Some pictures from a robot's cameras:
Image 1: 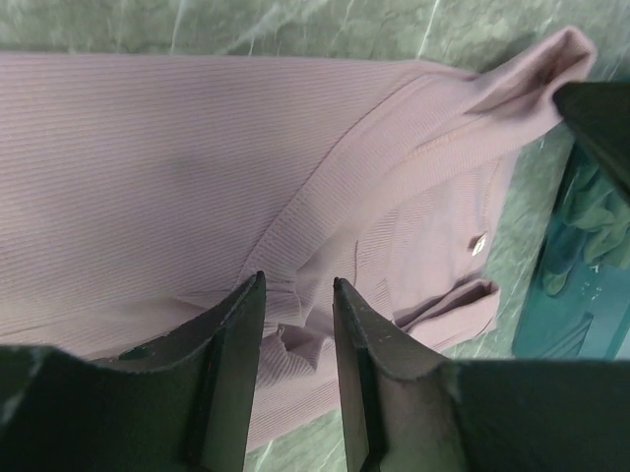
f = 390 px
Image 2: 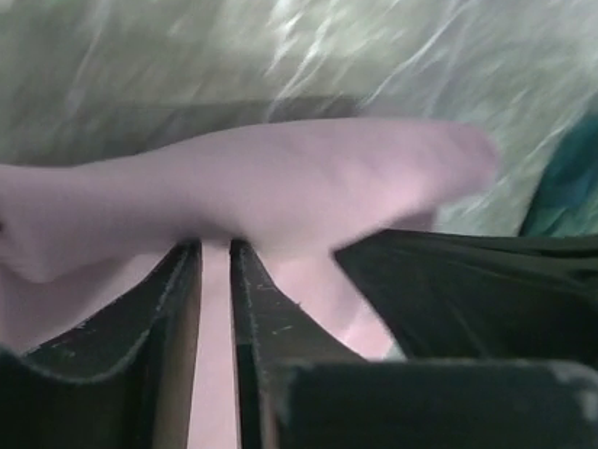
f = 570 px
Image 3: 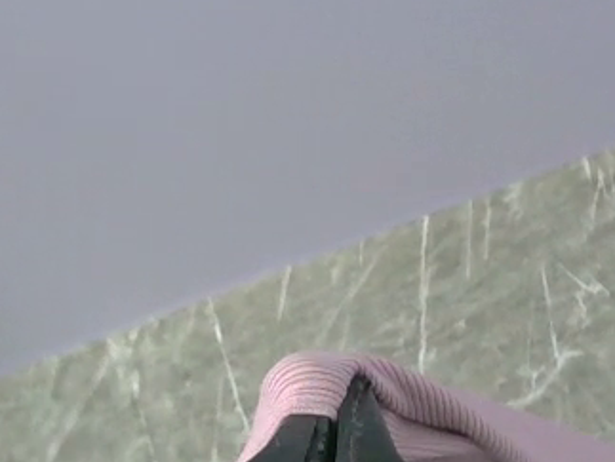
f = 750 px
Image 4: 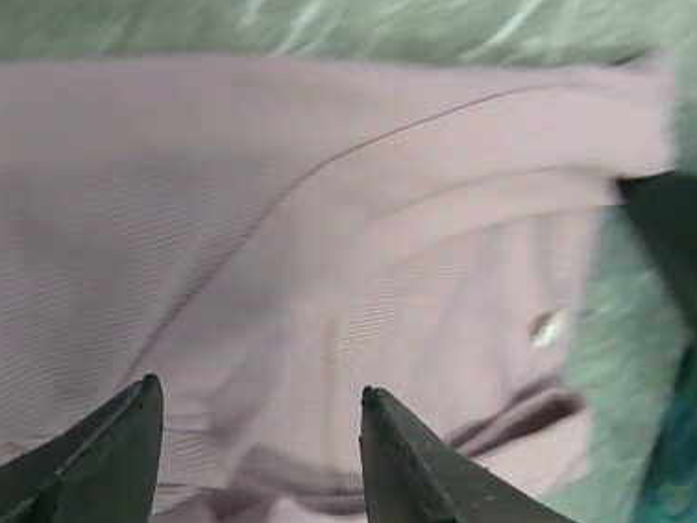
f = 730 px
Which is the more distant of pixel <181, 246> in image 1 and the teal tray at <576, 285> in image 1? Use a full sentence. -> Given pixel <181, 246> in image 1 and the teal tray at <576, 285> in image 1, the farther one from the lens is the teal tray at <576, 285> in image 1.
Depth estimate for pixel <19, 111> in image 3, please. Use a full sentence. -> Pixel <19, 111> in image 3 lies at roughly 599 mm from the camera.
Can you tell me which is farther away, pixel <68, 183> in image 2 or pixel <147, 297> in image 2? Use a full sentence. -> Between pixel <68, 183> in image 2 and pixel <147, 297> in image 2, the object deeper in the scene is pixel <68, 183> in image 2.
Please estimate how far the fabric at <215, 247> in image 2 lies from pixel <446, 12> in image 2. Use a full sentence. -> A straight line from the fabric at <215, 247> in image 2 to pixel <446, 12> in image 2 would be 159 mm long.
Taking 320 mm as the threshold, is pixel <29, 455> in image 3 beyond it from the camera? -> Yes.
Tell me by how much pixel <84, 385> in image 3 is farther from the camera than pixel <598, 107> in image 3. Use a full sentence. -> Compared with pixel <598, 107> in image 3, pixel <84, 385> in image 3 is farther from the lens by 120 mm.
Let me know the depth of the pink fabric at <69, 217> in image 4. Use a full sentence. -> Measured from the camera, the pink fabric at <69, 217> in image 4 is 157 mm away.
